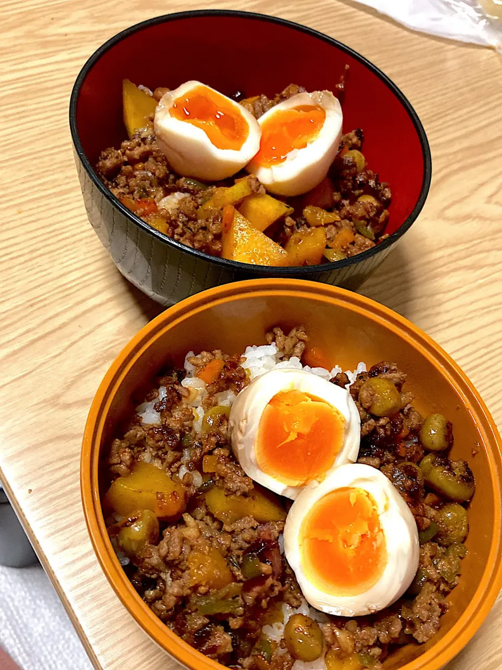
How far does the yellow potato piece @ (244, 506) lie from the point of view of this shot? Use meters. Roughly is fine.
About 0.30 m

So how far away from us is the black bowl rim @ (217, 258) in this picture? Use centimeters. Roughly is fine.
About 29 cm

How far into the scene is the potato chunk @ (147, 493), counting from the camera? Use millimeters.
About 289 mm

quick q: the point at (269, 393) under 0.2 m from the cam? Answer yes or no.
No

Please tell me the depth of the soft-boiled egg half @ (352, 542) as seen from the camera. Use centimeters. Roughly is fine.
About 28 cm

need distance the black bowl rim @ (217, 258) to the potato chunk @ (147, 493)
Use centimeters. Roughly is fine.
About 8 cm

